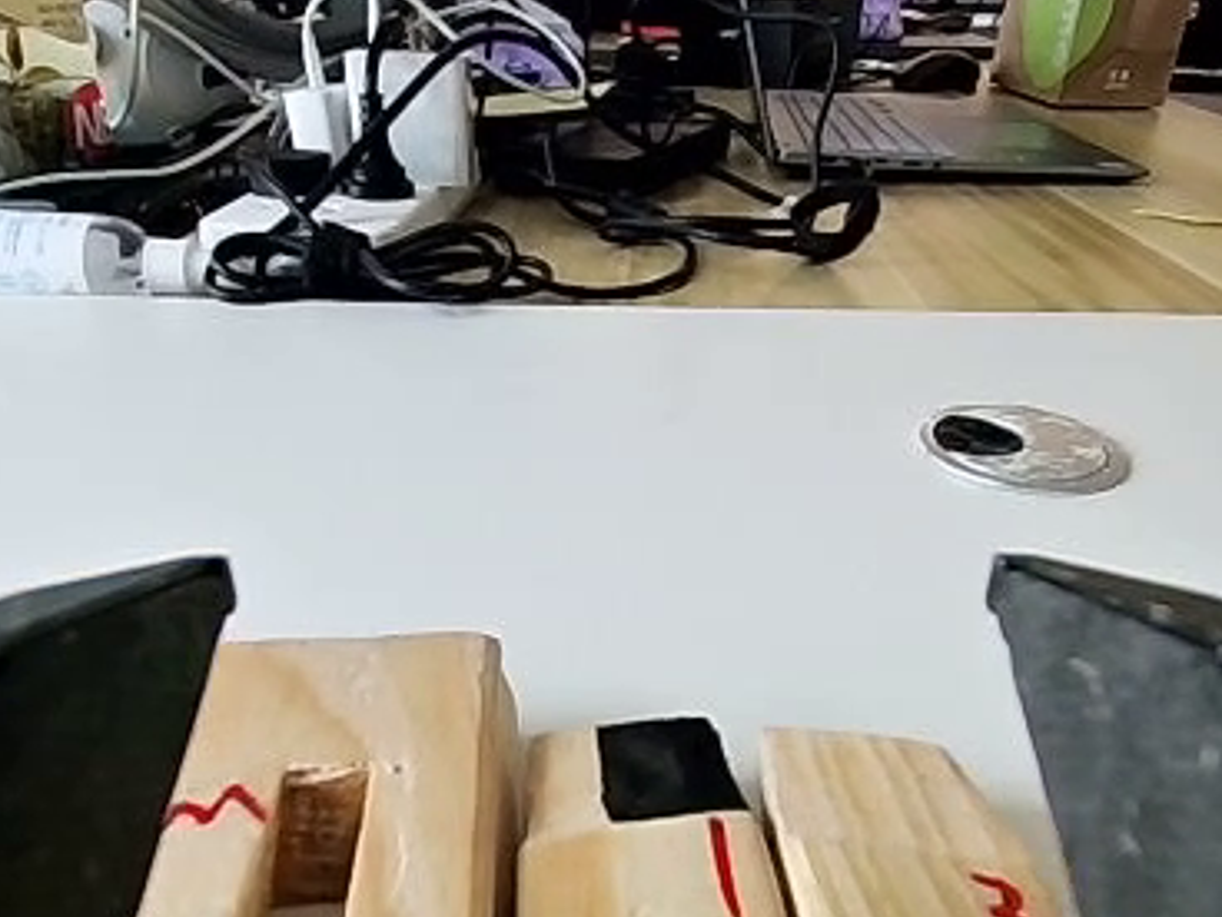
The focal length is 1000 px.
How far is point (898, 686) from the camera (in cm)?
20.9
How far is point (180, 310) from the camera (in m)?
0.406
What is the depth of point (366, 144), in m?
0.461
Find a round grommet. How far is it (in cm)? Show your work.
Position in the image: (1027, 450)
Endpoints: (923, 437), (1128, 460)
Apparent size = √((1128 - 923)² + (460 - 437)²) = 206 px
Real size ≈ 5.9 cm
Distance = focal length × real size / apparent size = 1000 × 5.9 / 206 = 28.6 cm
